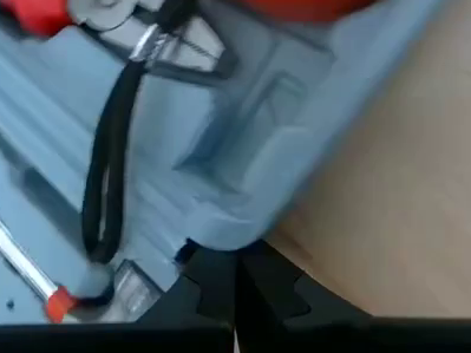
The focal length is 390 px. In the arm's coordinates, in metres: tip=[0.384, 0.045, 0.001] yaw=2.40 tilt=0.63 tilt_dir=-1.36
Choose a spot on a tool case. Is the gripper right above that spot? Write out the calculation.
Tool case: at (237, 131)
Spot straight below the gripper: (241, 241)
Error right in the image ≈ 0.001 m
Error up in the image ≈ 0.031 m
Image right, in the arm's axes = (cos(yaw), sin(yaw)) = (cos(2.40), sin(2.40)) = (-0.737, 0.675)
Image up, in the arm's axes = (-sin(yaw), cos(yaw)) = (-0.675, -0.737)
Move = error right × image right + error up × image up = 0.001 × (-0.737, 0.675) + 0.031 × (-0.675, -0.737) = (-0.022, -0.022) m
Goal = tip + move = (0.384, 0.045) + (-0.022, -0.022) = (0.362, 0.023) m
Length of the move = √((-0.022)² + (-0.022)²) = 0.031 m
Lined up (within 0.02 m)? 0.031 ≥ 0.02, so no
